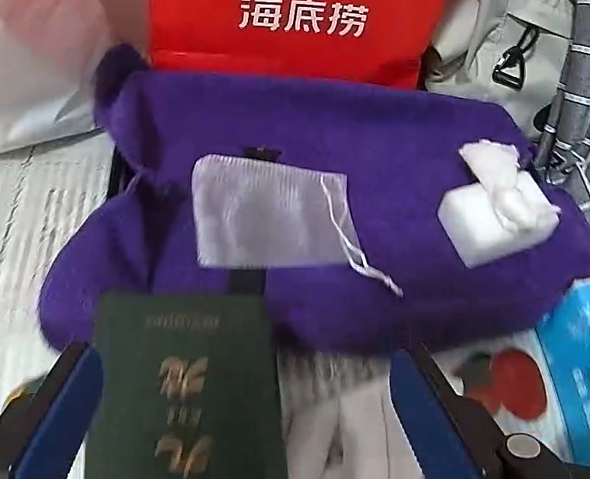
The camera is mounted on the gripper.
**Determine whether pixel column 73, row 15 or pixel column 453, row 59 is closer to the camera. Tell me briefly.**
Pixel column 73, row 15, it seems.

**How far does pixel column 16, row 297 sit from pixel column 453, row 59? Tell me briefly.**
About 15.9 in apart.

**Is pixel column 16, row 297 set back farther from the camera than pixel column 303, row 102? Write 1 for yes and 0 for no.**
0

